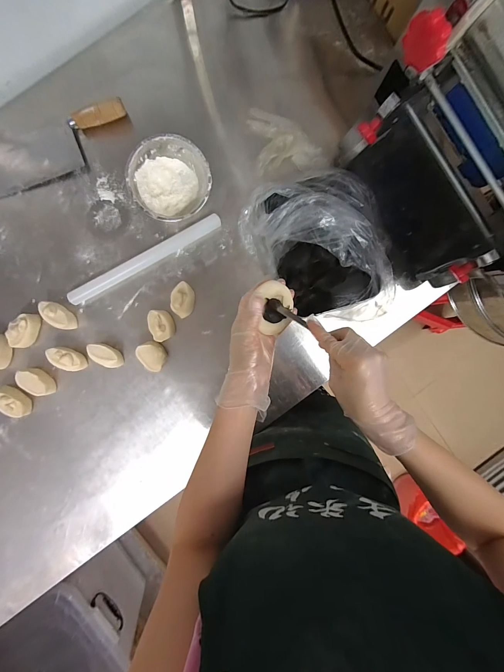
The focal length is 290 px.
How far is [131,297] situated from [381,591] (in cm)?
56.1

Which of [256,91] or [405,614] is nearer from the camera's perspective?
[405,614]

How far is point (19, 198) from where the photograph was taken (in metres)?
0.542

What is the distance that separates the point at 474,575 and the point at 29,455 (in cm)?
70.7

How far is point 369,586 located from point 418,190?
649mm

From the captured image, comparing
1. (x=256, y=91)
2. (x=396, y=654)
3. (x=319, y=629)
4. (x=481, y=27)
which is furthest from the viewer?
(x=256, y=91)

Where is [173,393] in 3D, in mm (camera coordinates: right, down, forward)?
(-161, 118, 593)

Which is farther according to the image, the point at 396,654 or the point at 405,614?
the point at 405,614

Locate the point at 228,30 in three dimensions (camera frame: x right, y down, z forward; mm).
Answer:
(-61, -783, 740)

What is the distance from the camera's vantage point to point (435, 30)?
0.273m

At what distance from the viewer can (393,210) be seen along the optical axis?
24.01 inches

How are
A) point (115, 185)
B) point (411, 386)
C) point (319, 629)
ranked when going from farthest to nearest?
1. point (411, 386)
2. point (115, 185)
3. point (319, 629)

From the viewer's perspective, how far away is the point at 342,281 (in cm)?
53.1

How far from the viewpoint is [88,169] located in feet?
1.802

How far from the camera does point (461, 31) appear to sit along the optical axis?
11.48 inches

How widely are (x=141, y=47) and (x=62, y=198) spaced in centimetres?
34.1

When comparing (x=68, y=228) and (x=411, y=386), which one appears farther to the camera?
(x=411, y=386)

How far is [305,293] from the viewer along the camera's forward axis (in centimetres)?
56.6

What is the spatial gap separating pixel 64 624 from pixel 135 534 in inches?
13.01

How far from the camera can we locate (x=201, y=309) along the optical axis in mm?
599

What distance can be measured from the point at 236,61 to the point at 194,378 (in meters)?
0.862

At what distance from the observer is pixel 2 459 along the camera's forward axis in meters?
0.562

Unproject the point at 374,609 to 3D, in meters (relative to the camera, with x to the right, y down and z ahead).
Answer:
(0.091, 0.202, 0.214)
